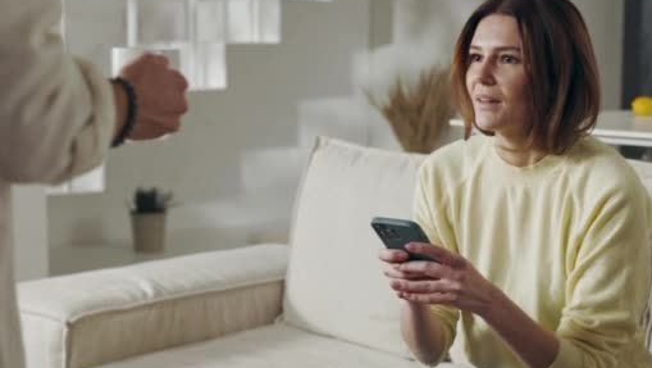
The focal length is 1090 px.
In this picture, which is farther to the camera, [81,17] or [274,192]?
[274,192]

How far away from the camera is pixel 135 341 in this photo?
8.01ft

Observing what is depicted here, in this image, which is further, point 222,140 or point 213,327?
point 222,140

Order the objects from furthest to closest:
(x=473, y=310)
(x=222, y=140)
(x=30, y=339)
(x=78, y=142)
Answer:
(x=222, y=140), (x=30, y=339), (x=473, y=310), (x=78, y=142)

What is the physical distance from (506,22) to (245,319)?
1.20 metres

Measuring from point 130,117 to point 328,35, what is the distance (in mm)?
4589

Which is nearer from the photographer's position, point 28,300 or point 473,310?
point 473,310

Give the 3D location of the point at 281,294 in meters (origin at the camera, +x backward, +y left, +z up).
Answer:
(-2.71, 0.11, -0.27)

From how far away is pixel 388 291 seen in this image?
2.41 m

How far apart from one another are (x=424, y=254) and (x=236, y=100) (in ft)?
12.4

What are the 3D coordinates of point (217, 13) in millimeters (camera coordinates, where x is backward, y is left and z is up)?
(-4444, 445, 696)

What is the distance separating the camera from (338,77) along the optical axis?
5787mm

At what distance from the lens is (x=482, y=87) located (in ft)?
5.63

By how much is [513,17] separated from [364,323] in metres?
0.95

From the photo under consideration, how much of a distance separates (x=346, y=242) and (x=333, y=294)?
12 centimetres

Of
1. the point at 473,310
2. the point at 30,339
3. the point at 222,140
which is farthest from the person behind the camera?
the point at 222,140

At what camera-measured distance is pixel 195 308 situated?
253cm

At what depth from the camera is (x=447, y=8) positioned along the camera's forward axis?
5610 millimetres

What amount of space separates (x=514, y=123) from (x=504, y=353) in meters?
0.36

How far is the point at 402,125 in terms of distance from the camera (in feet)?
17.7

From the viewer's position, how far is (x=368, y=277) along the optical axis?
2436 millimetres

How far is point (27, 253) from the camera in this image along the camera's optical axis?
3631 millimetres

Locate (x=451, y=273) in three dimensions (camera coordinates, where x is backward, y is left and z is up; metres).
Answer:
(-1.50, -0.17, -0.12)
